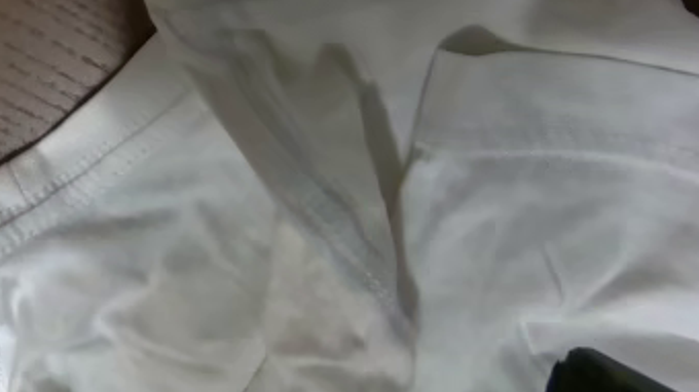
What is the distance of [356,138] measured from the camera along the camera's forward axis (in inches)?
5.40

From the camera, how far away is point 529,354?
0.168m

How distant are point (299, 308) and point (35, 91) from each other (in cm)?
7.8

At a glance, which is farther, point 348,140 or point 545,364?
point 545,364

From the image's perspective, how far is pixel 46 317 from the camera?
6.39 inches

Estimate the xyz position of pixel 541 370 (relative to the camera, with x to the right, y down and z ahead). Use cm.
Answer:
(4.4, 4.1, 17.1)

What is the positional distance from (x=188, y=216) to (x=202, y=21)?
54mm

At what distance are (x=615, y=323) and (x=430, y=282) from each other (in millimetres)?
45

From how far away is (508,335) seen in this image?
16.5cm

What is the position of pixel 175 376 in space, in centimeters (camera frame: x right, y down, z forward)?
(-4.7, 4.9, 17.9)

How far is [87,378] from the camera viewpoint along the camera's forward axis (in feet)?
0.588

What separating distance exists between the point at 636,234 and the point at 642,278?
0.035 feet

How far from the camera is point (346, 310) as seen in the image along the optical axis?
142mm

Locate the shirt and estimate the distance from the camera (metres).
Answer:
(459, 150), 0.144 metres

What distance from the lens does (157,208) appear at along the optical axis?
6.18 inches

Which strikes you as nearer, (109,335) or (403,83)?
(403,83)

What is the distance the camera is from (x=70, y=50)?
143 millimetres
